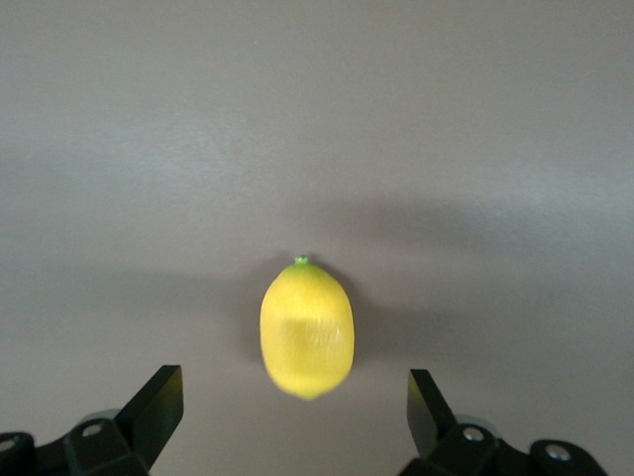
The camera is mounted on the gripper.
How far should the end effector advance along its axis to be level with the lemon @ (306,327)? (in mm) 69
